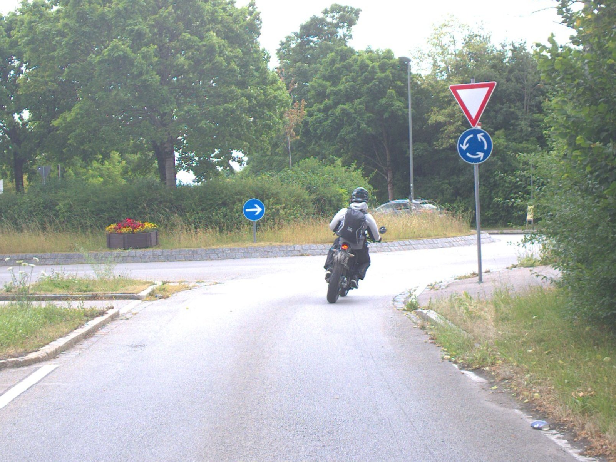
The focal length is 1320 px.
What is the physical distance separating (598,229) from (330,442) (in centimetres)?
545

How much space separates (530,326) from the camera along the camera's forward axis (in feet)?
49.0

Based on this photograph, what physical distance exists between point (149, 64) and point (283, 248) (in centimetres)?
596

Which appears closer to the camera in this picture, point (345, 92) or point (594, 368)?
point (594, 368)

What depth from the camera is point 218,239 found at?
36188 mm

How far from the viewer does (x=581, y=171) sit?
49.2 feet

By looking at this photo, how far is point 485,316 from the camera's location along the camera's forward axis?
16495 mm

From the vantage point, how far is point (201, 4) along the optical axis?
36.4 meters

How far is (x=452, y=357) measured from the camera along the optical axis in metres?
13.3

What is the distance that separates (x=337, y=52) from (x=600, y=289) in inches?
2629

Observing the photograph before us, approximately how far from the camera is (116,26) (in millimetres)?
36125

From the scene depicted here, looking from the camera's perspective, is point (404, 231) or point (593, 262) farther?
point (404, 231)

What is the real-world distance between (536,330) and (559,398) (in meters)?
4.50

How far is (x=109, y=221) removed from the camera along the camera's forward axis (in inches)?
1498

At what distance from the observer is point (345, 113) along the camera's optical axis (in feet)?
216

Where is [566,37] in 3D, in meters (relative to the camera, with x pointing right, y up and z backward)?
(2.73, 2.03, -13.96)

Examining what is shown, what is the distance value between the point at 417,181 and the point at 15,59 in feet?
104

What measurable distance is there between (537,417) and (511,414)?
0.22 metres

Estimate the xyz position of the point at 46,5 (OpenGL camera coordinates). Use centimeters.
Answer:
(-893, 763, -4484)

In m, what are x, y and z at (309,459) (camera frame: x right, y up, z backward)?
(0.01, -1.38, -8.00)

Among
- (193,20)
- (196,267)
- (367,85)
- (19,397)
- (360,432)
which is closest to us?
(360,432)

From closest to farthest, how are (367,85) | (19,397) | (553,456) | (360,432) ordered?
(553,456) < (360,432) < (19,397) < (367,85)

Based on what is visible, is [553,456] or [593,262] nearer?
[553,456]
